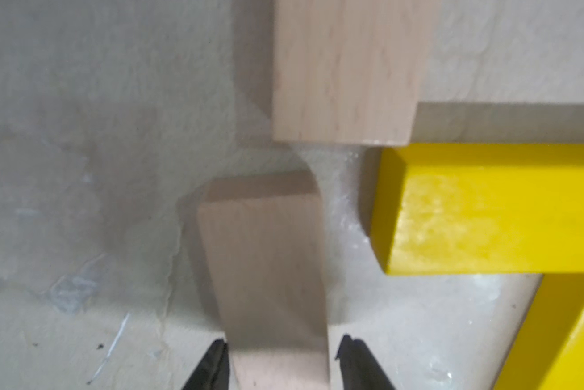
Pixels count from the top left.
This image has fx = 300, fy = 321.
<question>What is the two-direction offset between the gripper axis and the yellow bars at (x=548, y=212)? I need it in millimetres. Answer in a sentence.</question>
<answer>That's 60 mm right and 51 mm up.</answer>
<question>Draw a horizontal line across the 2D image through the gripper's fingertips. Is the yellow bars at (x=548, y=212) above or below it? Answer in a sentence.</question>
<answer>The yellow bars at (x=548, y=212) appears above the gripper's fingertips in the 2D image.</answer>
